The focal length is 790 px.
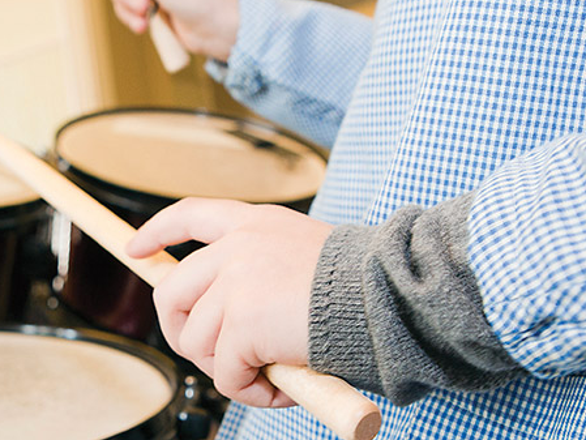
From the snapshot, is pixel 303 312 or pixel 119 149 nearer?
pixel 303 312

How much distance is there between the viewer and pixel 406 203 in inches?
19.6

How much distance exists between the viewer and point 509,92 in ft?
1.57

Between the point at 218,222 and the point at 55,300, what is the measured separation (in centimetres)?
87

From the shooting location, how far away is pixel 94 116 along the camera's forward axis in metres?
1.28

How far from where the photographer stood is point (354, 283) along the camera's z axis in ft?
1.31

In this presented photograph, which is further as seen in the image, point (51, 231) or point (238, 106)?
point (238, 106)

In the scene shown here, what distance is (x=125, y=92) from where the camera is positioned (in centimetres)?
229

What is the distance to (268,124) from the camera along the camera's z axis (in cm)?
140

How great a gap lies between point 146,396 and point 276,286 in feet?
1.29

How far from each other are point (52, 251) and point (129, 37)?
1243mm

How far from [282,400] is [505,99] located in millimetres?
217

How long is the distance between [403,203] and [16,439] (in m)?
0.39

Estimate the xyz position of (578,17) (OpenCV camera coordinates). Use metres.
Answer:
(0.16, -0.11, 0.48)

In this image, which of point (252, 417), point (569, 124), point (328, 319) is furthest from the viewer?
point (252, 417)

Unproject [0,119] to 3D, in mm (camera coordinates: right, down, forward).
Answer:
(-1016, -352, 2647)

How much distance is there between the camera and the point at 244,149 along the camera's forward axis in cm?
129

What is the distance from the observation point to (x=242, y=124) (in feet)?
4.50

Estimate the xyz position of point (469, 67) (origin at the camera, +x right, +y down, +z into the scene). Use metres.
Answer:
(0.10, -0.09, 0.49)

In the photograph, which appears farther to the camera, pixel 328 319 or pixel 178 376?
pixel 178 376

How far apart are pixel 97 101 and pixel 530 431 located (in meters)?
1.99

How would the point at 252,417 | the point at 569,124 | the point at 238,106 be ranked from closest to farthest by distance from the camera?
the point at 569,124
the point at 252,417
the point at 238,106

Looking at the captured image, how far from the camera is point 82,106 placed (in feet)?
7.48
